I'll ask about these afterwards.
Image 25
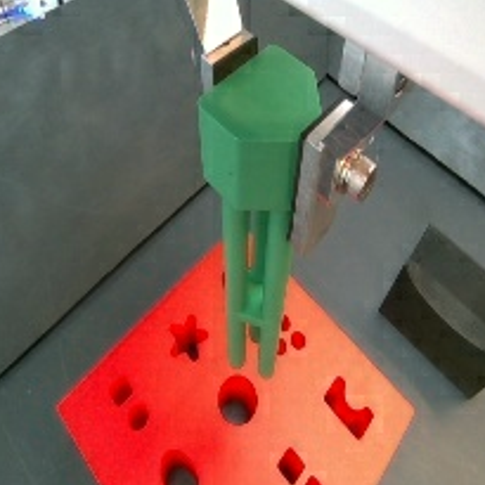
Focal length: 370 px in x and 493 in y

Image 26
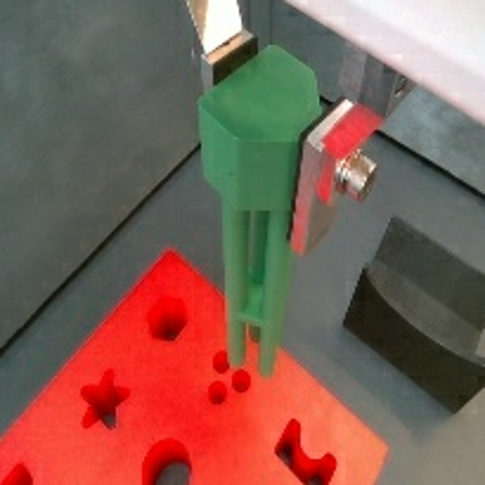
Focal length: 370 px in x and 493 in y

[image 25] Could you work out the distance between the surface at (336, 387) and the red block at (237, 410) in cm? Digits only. 9.9
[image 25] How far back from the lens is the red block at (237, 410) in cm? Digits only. 36.5
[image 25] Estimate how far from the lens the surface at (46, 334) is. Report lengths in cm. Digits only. 39.5
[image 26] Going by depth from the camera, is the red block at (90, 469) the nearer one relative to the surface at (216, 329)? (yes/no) yes
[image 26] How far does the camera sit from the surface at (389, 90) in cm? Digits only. 10.0
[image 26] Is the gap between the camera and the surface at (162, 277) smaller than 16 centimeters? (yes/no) no
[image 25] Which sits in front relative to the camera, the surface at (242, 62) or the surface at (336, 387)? surface at (242, 62)
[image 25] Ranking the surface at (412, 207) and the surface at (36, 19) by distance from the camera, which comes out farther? surface at (412, 207)
